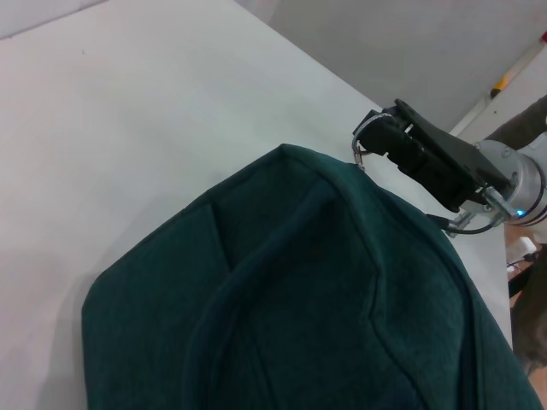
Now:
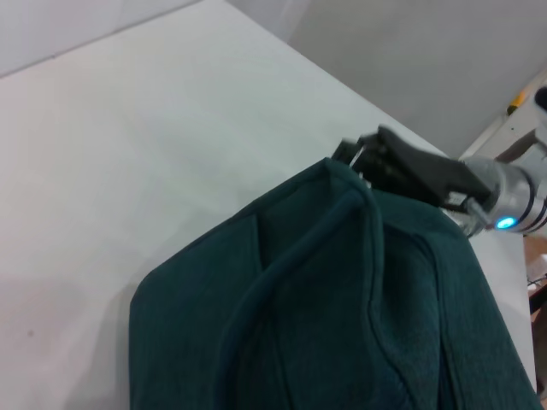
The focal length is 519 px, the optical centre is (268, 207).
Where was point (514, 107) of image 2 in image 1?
[498, 90]
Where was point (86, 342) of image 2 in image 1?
[36, 343]
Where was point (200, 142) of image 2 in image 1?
[169, 123]
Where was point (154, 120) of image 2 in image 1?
[119, 99]
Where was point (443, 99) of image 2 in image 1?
[427, 80]
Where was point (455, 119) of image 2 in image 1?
[439, 100]
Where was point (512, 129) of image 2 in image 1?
[495, 112]
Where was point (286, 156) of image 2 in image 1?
[262, 139]
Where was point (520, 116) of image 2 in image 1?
[504, 99]
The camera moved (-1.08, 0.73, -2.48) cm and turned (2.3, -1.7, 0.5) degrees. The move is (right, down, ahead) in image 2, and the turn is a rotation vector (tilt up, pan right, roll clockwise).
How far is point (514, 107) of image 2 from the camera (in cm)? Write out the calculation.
In image 1: (498, 90)
Lens distortion: small
Without the rotation = (498, 90) rotated by (-2.3, 1.7, -0.5) degrees = (514, 108)
Disparity in y = 108 - 107 = 1 px, too small to triangulate
Estimated depth ≈ 160.8 cm
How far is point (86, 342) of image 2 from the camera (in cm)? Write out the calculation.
In image 1: (36, 343)
Lens distortion: small
Without the rotation = (36, 343) rotated by (-2.3, 1.7, -0.5) degrees = (53, 366)
Disparity in x = 53 - 86 = -33 px
Pixels from centre = 53 - 268 = -215 px
Depth = (focal length × move right - pixels from centre × move ahead) / disparity = (519 × (-1.08) - (-215) × (-2.48)) / (-33) = (-560.52 - 533.2) / (-33) = -1093.72 / (-33) = 33.1 cm
